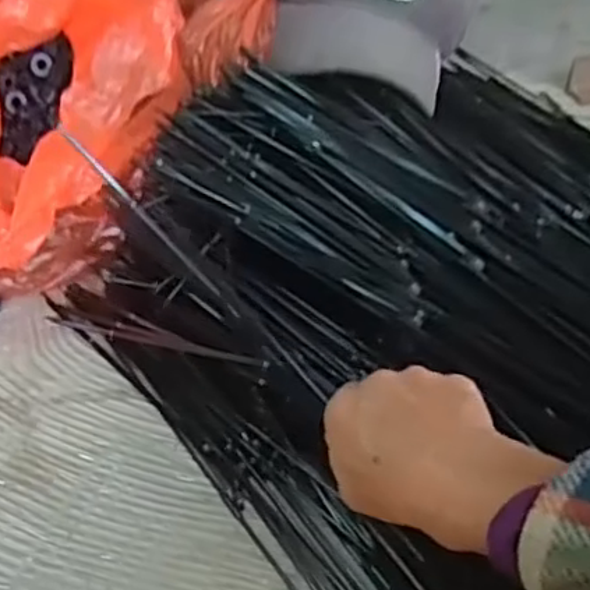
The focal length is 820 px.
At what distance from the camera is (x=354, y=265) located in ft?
1.789

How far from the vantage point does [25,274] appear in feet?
2.111

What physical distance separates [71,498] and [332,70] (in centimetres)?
37.6

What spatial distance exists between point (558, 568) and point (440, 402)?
0.336 ft

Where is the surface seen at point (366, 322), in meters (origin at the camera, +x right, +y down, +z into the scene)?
(0.044, 0.021, 0.552)

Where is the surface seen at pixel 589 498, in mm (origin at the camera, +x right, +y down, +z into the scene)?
(104, 74, 304)

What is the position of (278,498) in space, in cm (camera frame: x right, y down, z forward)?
(-1.0, 12.4, 49.1)

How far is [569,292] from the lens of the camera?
529 millimetres

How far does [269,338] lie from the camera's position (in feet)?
1.772

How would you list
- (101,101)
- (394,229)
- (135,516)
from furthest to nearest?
(101,101) → (394,229) → (135,516)

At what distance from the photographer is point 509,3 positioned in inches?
46.98

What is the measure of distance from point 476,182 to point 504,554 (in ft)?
1.109

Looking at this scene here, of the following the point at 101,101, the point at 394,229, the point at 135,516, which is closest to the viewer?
the point at 135,516

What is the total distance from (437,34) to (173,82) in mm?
219

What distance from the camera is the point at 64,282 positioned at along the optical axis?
2.156 ft

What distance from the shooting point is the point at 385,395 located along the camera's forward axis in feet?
1.285

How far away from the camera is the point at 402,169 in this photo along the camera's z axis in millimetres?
592

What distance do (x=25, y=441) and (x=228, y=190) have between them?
223 millimetres

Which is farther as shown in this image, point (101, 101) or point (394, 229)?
point (101, 101)

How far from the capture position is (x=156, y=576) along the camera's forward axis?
43.9 centimetres

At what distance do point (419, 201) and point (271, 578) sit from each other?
262 millimetres

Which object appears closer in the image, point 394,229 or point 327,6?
point 394,229
